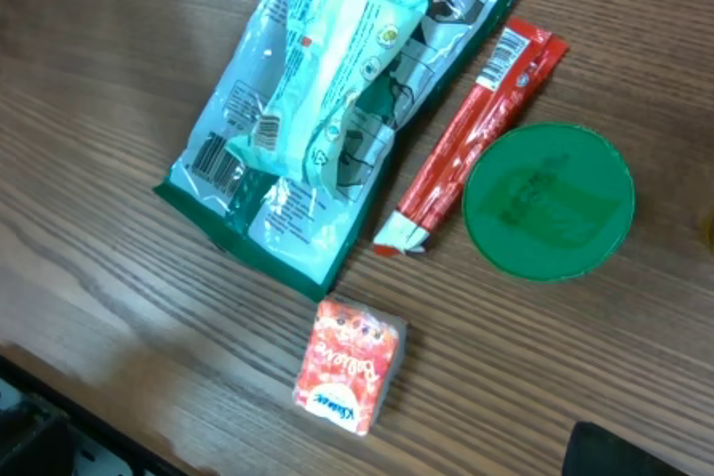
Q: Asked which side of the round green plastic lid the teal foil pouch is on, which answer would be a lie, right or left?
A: Right.
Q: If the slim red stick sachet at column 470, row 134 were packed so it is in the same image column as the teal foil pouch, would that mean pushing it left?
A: Yes.
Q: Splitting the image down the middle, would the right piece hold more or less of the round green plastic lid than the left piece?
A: More.
